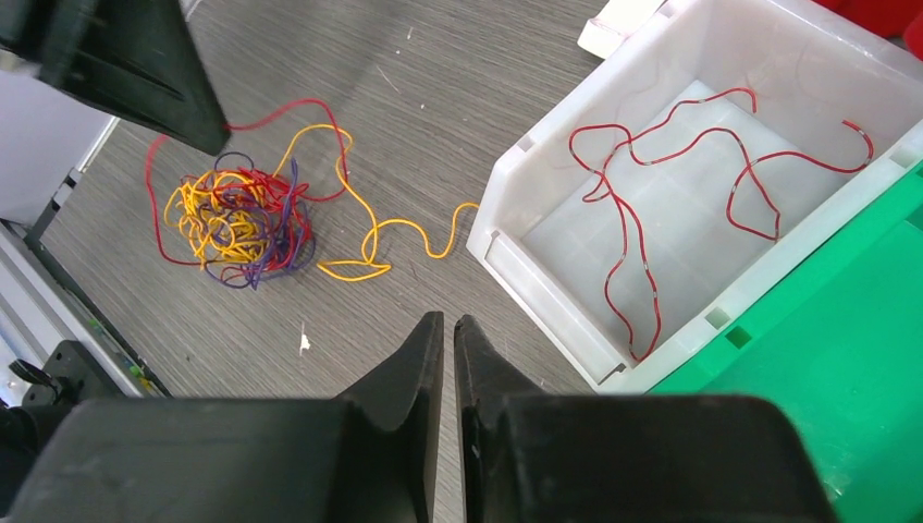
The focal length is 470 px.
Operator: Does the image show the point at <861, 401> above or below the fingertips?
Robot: below
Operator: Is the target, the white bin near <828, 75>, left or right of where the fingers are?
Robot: right
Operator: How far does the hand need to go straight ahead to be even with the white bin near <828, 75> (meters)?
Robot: 0.114
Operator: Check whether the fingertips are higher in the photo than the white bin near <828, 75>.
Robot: no
